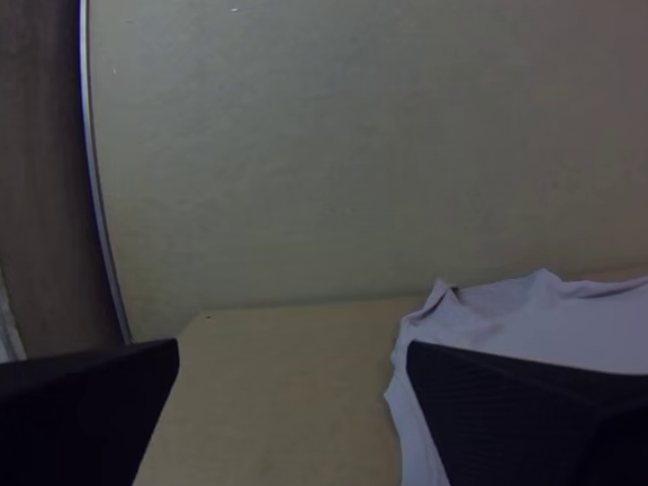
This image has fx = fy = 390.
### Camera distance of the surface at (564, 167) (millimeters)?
It's roughly 530 millimeters from the lens.

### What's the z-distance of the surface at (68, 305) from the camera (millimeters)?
527 millimeters.

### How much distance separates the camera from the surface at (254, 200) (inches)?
I'd estimate 22.3 inches.

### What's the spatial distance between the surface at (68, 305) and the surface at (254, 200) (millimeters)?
They're about 354 millimeters apart.

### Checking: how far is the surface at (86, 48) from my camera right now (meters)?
Roughly 0.501 meters.

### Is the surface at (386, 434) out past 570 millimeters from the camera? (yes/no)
No.

